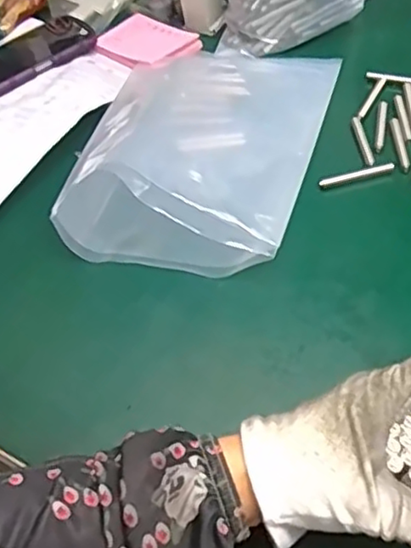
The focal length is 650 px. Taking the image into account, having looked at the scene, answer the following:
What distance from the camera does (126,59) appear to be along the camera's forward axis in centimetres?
63.6

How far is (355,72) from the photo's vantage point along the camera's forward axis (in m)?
0.58

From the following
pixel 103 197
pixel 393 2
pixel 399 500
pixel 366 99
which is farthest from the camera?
pixel 393 2

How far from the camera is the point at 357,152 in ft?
1.66

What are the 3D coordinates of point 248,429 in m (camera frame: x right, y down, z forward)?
(0.021, 0.075, 0.326)

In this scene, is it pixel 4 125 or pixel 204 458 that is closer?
pixel 204 458

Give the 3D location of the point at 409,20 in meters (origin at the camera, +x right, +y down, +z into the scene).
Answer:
(0.214, -0.264, 0.646)

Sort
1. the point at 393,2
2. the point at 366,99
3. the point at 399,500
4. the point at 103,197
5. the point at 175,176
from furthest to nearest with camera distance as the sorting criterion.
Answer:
the point at 393,2
the point at 366,99
the point at 103,197
the point at 175,176
the point at 399,500

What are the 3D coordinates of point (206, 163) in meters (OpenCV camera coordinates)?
(0.001, -0.083, 0.480)

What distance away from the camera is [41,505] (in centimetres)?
30.1

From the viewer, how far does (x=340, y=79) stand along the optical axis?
0.57 m

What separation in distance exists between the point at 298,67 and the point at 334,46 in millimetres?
52

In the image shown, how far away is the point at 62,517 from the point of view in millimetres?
297

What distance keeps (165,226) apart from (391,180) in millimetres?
176

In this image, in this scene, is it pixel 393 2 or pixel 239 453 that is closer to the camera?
pixel 239 453

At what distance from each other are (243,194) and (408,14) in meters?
0.35

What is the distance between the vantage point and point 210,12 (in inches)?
25.54

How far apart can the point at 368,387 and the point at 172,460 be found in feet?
0.32

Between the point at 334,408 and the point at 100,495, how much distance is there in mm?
114

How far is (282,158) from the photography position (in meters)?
0.51

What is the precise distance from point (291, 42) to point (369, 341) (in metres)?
0.34

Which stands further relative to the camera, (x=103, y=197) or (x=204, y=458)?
(x=103, y=197)

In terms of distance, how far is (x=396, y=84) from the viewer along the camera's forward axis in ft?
1.82
